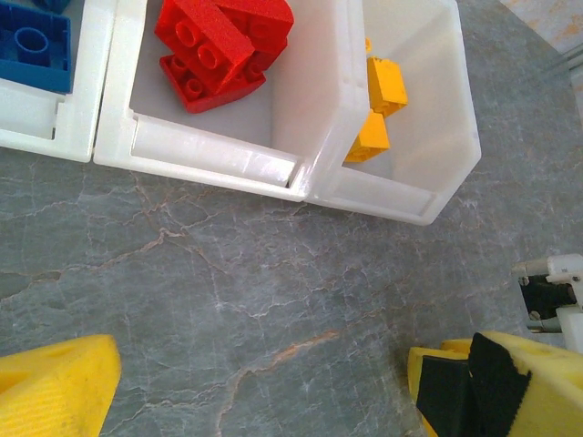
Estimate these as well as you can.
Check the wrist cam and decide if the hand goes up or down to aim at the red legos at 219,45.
To line up on the red legos at 219,45, the camera view shows the gripper should go up.

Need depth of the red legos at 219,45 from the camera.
Looking through the camera, the red legos at 219,45 is about 18.6 cm away.

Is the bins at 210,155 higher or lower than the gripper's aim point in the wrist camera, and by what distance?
Looking through the wrist camera, the vertical separation between the gripper's forward line and the bins at 210,155 is 2.0 cm up.

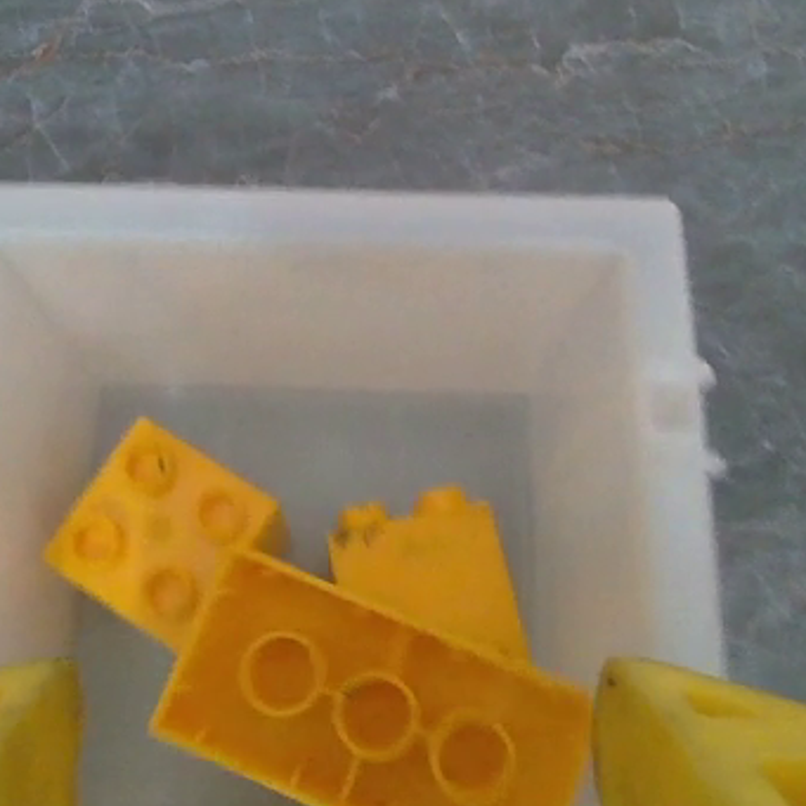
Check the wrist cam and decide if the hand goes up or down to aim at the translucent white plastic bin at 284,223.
To line up on the translucent white plastic bin at 284,223, the camera view shows the gripper should go up.

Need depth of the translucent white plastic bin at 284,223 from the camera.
Looking through the camera, the translucent white plastic bin at 284,223 is about 14.6 cm away.

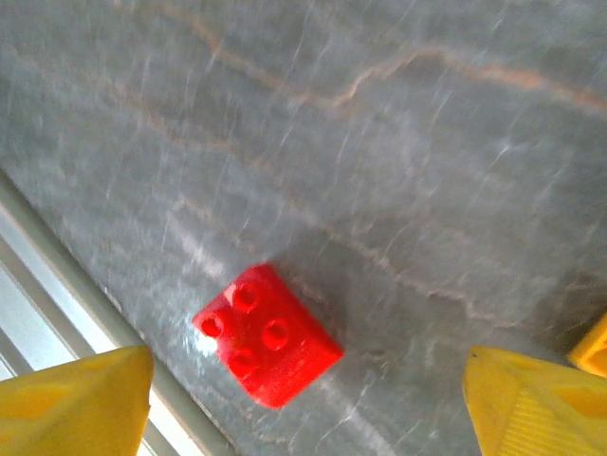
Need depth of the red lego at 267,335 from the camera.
Looking through the camera, the red lego at 267,335 is about 12.7 cm away.

